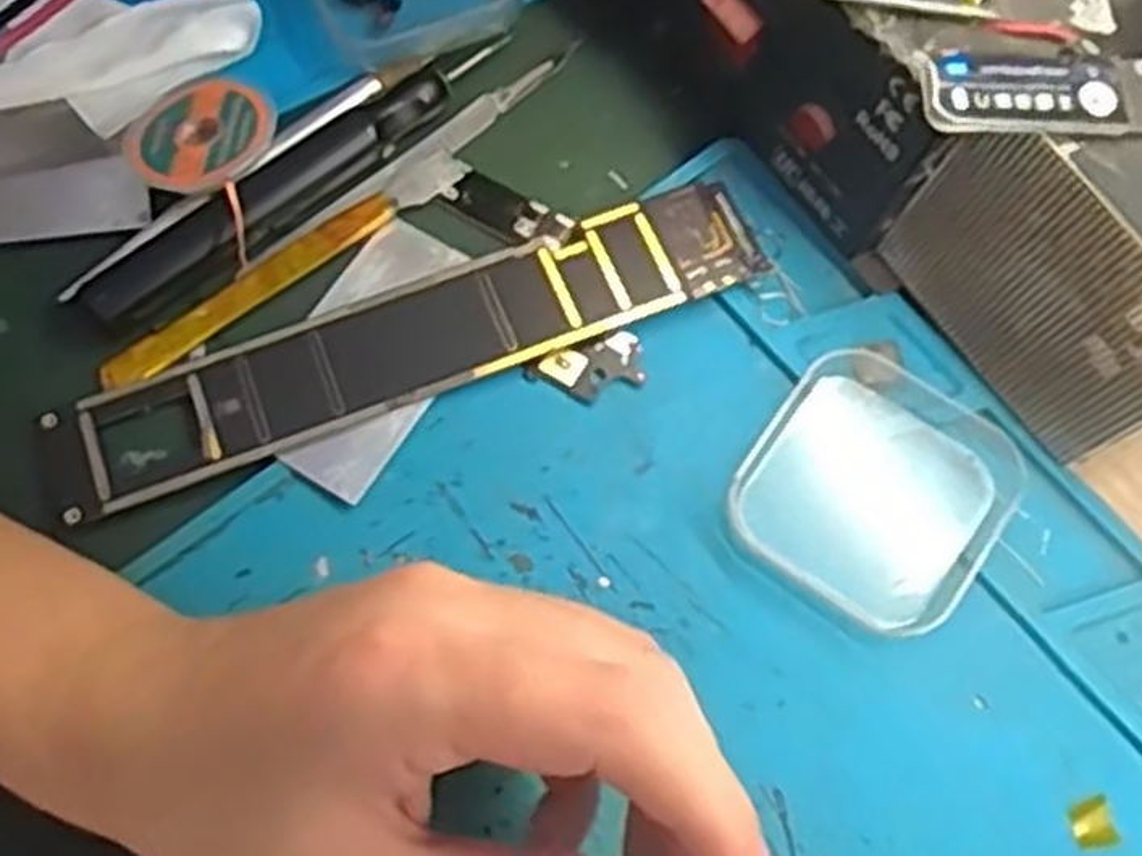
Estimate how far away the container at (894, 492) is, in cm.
32.2
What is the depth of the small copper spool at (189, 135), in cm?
35.3
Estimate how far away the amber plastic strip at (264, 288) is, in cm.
34.5
